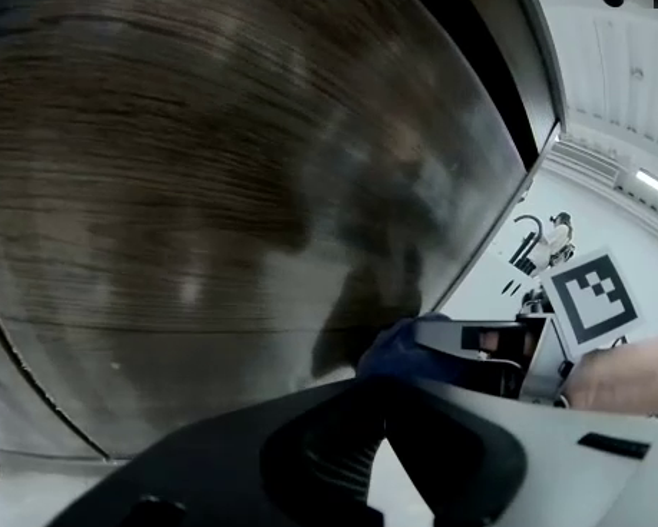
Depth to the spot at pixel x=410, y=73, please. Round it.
Its depth is about 8cm.
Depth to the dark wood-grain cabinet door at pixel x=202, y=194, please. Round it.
Its depth is about 8cm.
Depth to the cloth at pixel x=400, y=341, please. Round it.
Its depth is about 20cm.
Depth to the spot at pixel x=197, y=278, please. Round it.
Its depth is about 10cm.
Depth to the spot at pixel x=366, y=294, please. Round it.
Its depth is about 16cm.
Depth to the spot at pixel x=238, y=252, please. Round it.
Its depth is about 10cm.
